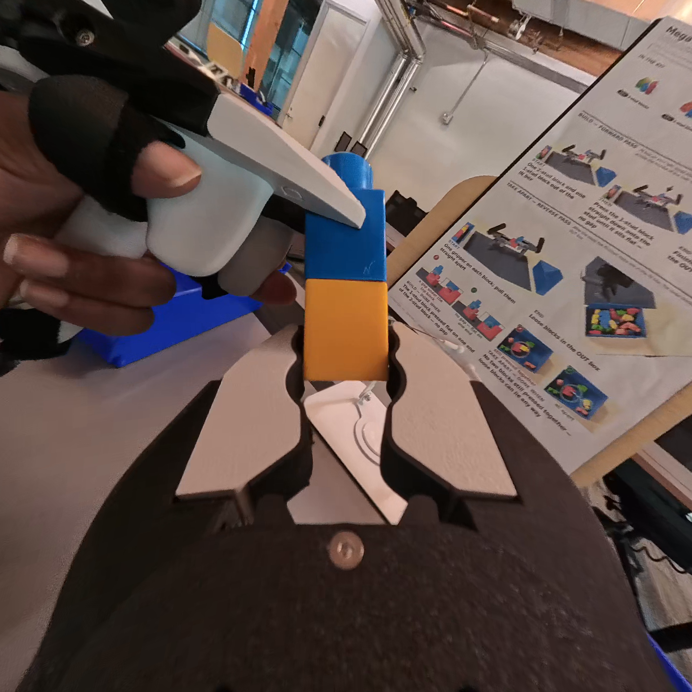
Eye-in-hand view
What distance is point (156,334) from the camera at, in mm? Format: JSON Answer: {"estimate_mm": 317}
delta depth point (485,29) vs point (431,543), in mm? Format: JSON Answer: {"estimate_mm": 3309}
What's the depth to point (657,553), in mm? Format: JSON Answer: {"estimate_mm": 2405}
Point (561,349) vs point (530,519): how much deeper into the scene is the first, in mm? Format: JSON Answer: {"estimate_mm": 254}
